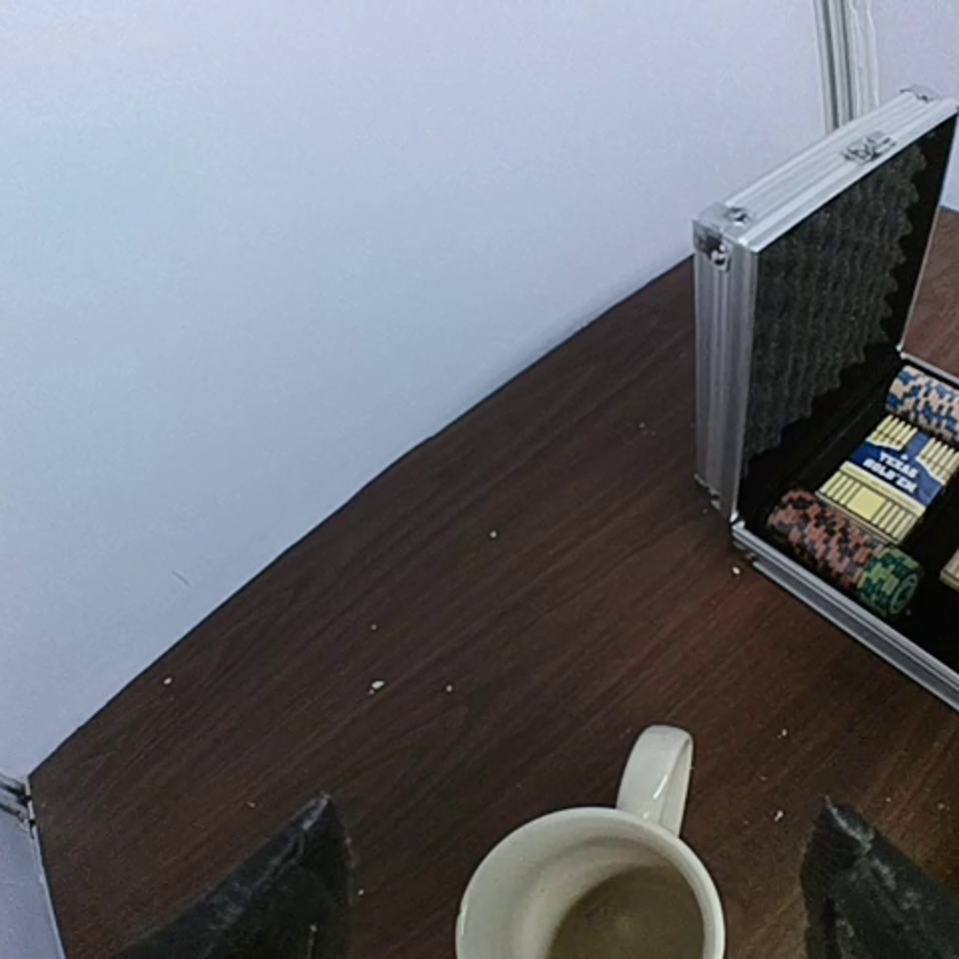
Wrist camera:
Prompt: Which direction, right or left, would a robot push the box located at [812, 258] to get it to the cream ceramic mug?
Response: Left.

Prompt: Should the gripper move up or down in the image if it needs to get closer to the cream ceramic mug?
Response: Down.

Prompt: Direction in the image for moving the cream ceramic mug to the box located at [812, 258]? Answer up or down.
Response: Up.

